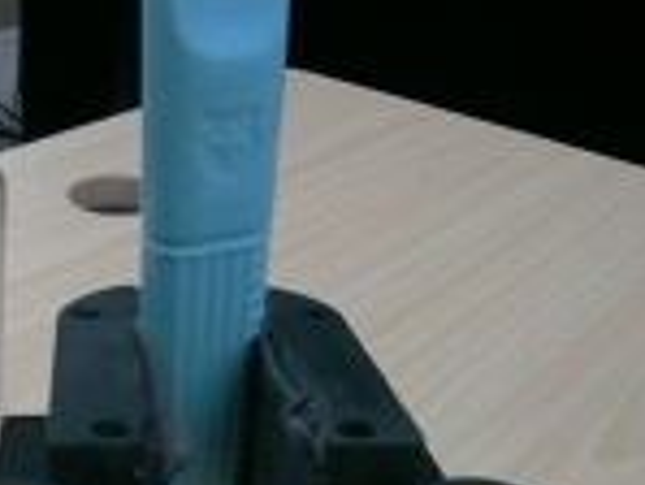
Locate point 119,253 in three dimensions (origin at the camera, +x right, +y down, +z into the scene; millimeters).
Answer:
(-93, 5, 424)

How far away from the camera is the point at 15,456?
8.3 centimetres

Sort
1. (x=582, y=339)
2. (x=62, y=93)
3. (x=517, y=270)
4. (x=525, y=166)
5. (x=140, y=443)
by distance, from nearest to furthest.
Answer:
(x=140, y=443)
(x=582, y=339)
(x=517, y=270)
(x=525, y=166)
(x=62, y=93)

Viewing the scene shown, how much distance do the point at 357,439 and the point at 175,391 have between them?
0.022 metres

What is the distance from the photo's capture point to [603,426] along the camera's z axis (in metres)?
0.359

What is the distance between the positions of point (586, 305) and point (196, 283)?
37.5 cm

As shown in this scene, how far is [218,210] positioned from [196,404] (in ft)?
0.068

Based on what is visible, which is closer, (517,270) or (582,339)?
(582,339)

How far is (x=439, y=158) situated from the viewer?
22.70 inches

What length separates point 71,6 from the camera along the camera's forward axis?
148.8 cm

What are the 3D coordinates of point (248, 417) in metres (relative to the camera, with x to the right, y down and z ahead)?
(-0.007, 0.017, 0.094)

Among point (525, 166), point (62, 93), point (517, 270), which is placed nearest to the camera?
point (517, 270)

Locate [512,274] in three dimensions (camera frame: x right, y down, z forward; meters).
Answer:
(0.083, 0.015, 0.454)

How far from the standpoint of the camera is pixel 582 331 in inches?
16.44

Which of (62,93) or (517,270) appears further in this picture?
(62,93)

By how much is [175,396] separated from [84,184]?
0.416 m

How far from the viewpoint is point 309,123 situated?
23.77 inches

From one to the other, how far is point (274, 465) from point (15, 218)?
384 millimetres

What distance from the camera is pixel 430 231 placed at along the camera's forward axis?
1.588ft

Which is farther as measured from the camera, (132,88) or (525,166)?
(132,88)

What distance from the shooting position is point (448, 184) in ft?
1.780

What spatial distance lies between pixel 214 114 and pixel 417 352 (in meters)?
0.312

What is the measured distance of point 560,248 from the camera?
48.5 centimetres
